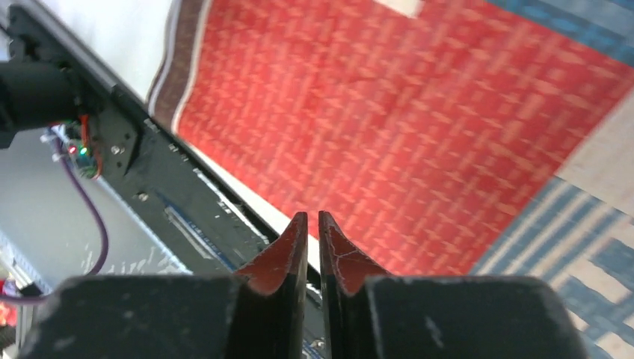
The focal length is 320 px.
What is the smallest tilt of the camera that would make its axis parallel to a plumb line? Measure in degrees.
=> 33
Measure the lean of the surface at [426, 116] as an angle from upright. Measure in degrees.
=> 88
